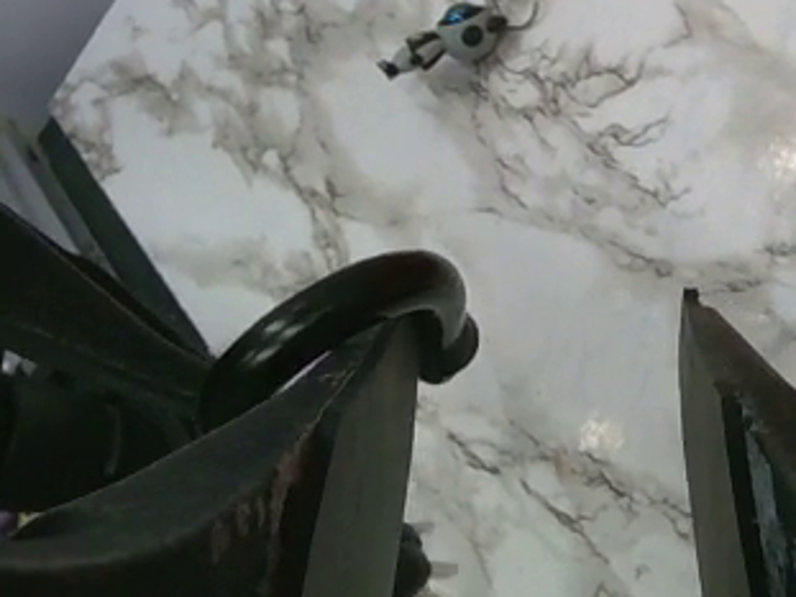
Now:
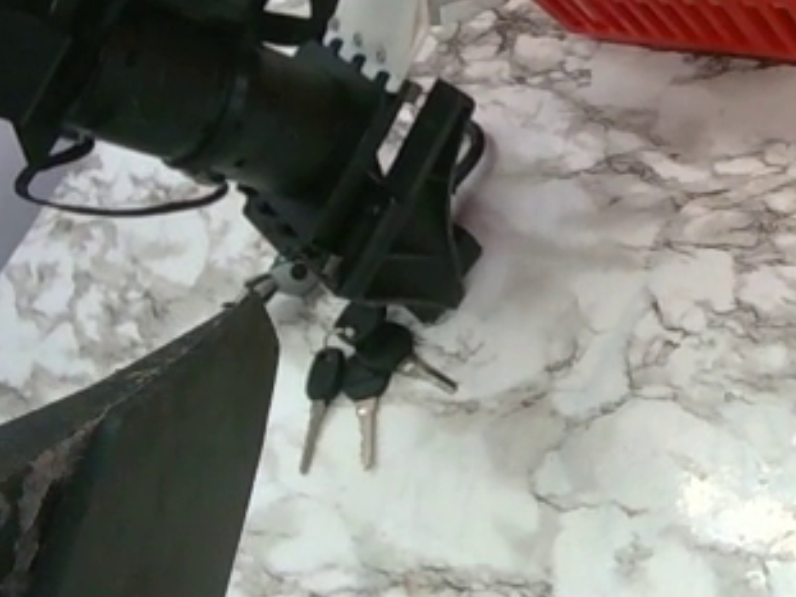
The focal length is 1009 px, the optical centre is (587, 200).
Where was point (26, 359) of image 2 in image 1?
[176, 55]
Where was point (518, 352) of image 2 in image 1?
[733, 215]
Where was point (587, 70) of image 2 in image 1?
out of view
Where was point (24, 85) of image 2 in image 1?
moved
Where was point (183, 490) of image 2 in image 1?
on the gripper
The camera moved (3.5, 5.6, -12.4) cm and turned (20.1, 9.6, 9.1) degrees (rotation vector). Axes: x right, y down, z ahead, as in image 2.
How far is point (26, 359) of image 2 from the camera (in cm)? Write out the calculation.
Same point in image 1: (176, 55)
Lens distortion: small
Without the rotation = (176, 55) rotated by (-20.1, -9.6, -9.1) degrees = (-42, 506)
Parallax in y = 506 - 359 = 147 px
Pixels from centre = 506 - 200 = 306 px
Depth = (focal length * move down - pixels from centre * move ahead) / parallax = (1009 * 5.6 - 306 * (-12.4)) / 147 = (5650.4 - (-3794.4)) / 147 = 9444.8 / 147 = 64.3 cm
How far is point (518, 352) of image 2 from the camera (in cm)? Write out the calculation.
Same point in image 1: (733, 215)
Lens distortion: small
Without the rotation = (733, 215) rotated by (-20.1, -9.6, -9.1) degrees = (596, 572)
Parallax in y = 572 - 352 = 220 px
Pixels from centre = 572 - 200 = 372 px
Depth = (focal length * move down - pixels from centre * move ahead) / parallax = (1009 * 5.6 - 372 * (-12.4)) / 220 = (5650.4 - (-4612.8)) / 220 = 10263.2 / 220 = 46.7 cm
